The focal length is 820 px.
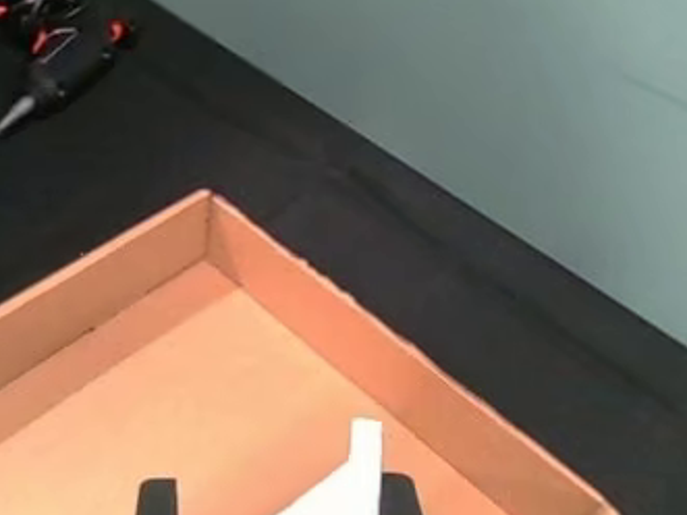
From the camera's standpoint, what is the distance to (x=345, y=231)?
1.327 feet

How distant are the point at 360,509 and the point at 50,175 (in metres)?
0.296

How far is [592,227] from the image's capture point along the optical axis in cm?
72.9

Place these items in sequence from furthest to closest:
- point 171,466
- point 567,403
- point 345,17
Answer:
point 345,17 > point 567,403 > point 171,466

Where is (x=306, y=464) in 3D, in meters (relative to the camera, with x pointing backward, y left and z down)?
(-0.315, 0.015, 0.078)

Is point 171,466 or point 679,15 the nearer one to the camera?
point 171,466

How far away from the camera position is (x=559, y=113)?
2.262ft

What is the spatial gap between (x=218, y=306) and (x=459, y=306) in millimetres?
110

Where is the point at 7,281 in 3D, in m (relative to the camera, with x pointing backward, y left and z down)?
(-0.348, 0.150, 0.011)

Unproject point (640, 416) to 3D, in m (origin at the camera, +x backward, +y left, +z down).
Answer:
(-0.363, -0.121, 0.065)

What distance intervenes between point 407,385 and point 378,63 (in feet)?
1.715

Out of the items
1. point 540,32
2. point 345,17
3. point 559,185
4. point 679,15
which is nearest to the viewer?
point 679,15

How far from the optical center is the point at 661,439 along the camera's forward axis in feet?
1.172

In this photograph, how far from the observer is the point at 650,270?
2.341ft

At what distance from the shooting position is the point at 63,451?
0.297 metres

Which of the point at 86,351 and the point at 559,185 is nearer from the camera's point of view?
the point at 86,351

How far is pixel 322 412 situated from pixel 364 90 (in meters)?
0.540

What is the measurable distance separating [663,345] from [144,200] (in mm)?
248

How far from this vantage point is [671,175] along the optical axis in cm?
65.4

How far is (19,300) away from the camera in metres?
0.294

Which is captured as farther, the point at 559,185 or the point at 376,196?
the point at 559,185

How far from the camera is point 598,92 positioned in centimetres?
65.7

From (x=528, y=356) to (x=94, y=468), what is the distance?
0.192m
